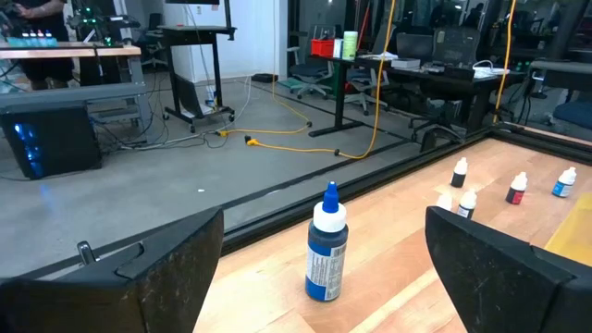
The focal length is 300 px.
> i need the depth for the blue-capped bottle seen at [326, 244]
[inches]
9.8 inches
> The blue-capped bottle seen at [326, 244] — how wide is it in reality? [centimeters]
3.2 centimeters
